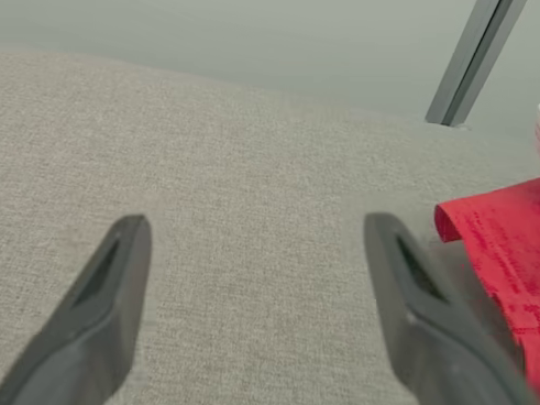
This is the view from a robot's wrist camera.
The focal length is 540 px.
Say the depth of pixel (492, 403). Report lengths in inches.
Approximately 2.6 in

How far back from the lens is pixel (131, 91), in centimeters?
Approximately 43.1 cm

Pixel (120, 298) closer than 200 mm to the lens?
Yes

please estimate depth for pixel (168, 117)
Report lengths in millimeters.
Approximately 401 mm

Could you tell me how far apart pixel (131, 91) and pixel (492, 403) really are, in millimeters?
Approximately 406 mm

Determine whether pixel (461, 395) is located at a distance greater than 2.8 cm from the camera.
Yes

